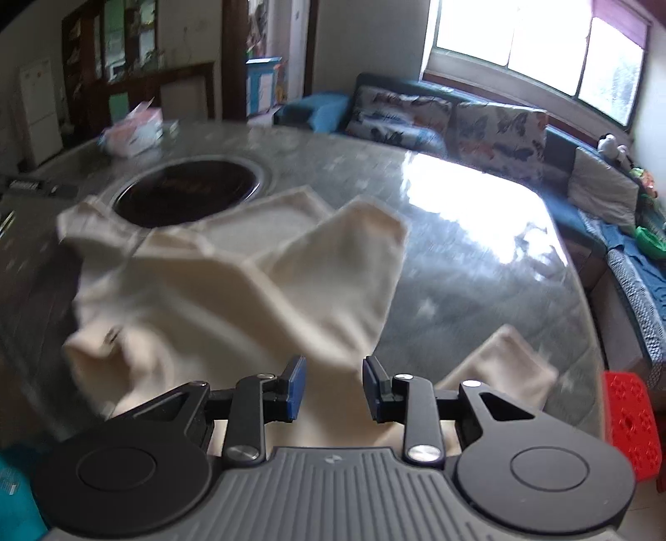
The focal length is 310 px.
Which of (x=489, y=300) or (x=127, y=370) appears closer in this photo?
(x=127, y=370)

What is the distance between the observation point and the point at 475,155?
1613 millimetres

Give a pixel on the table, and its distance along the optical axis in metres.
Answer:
[479, 250], 0.364 metres

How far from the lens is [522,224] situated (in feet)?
1.42

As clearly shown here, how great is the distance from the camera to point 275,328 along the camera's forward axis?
221 millimetres

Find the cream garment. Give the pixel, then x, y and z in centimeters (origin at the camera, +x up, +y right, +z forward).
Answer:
(233, 291), at (-0.2, -7.8, 23.5)

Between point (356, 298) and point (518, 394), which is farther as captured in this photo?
point (356, 298)

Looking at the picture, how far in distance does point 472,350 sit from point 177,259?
273mm

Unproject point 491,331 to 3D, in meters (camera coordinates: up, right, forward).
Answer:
(-0.040, 0.151, 0.268)

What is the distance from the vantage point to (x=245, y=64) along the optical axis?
2149 mm

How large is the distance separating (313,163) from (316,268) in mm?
295

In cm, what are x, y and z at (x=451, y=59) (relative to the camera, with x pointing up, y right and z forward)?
(193.3, 99.3, 193.6)

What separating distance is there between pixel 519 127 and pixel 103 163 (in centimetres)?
204.1

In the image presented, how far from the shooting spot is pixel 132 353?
170 millimetres

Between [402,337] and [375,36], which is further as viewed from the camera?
[375,36]

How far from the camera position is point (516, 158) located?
1545 millimetres

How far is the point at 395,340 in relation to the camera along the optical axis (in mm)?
255

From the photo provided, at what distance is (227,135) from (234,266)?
52.7cm

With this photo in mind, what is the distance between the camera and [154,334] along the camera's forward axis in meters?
0.22
